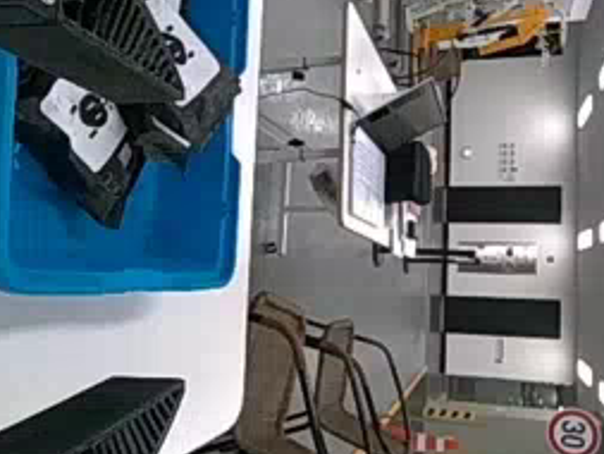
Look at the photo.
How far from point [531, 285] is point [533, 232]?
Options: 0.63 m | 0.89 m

0.89 m

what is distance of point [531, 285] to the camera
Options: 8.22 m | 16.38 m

8.22 m

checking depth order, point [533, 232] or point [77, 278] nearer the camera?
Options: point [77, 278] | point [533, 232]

point [77, 278]

